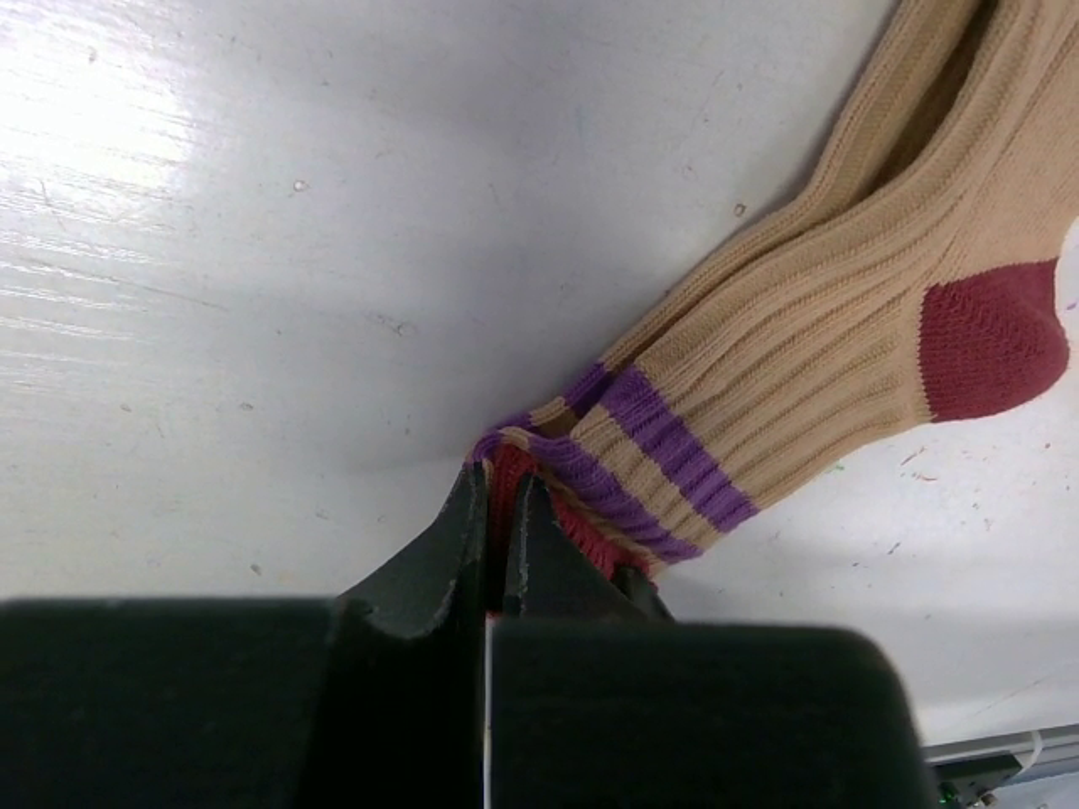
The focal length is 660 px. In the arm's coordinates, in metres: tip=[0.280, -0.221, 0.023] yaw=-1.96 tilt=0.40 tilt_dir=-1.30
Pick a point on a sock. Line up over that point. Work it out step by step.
Sock: at (901, 316)
Going straight down, the gripper lands at: (498, 456)
Gap right in the image ≈ 0.102 m
Gap up in the image ≈ 0.026 m
Image right, in the arm's axes = (cos(yaw), sin(yaw)) = (cos(-1.96), sin(-1.96)) = (-0.379, -0.925)
Image up, in the arm's axes = (-sin(yaw), cos(yaw)) = (0.925, -0.379)
Move = gap right · image right + gap up · image up = 0.102 · (-0.379, -0.925) + 0.026 · (0.925, -0.379) = (-0.015, -0.104) m
Target = tip + move = (0.280, -0.221) + (-0.015, -0.104) = (0.265, -0.325) m
Distance to move = √((-0.015)² + (-0.104)²) = 0.105 m
Lined up to begin with (within 0.02 m)? 0.105 ≥ 0.02, so no
